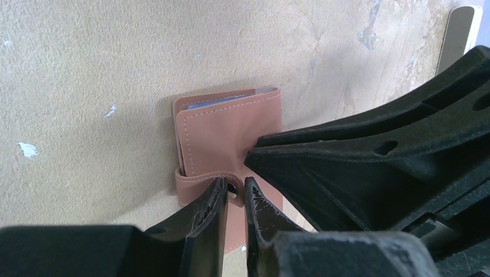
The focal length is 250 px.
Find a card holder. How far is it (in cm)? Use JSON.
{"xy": [222, 119], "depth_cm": 14.7}
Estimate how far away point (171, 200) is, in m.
0.157
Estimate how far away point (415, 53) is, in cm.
30.8
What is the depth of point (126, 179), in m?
0.137
